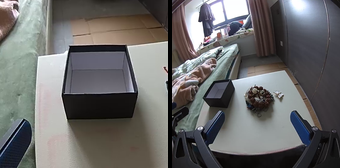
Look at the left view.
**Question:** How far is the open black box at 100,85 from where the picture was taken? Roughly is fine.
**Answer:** Roughly 33 cm.

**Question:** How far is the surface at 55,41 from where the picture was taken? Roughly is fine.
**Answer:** Roughly 123 cm.

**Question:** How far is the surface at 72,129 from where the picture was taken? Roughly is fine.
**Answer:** Roughly 28 cm.

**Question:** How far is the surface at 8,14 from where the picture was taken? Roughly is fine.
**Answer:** Roughly 49 cm.

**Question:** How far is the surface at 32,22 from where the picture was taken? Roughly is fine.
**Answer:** Roughly 54 cm.

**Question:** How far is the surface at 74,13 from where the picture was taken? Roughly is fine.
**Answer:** Roughly 150 cm.

